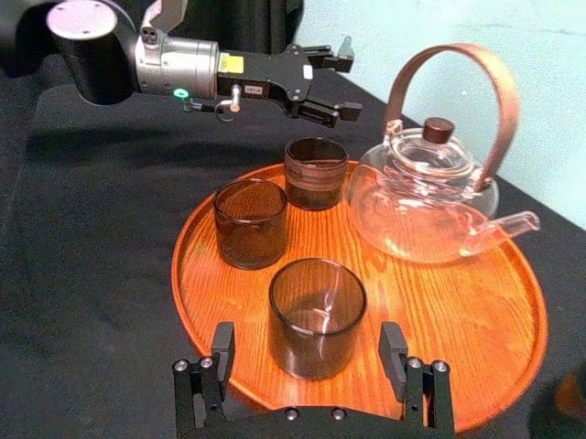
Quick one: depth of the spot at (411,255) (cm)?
34.0 centimeters
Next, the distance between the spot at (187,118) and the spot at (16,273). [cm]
36.8 centimeters
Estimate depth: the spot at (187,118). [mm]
609 millimeters
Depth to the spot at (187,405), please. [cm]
14.0 centimeters
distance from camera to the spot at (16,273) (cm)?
32.7 centimeters
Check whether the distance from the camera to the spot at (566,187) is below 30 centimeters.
Nope
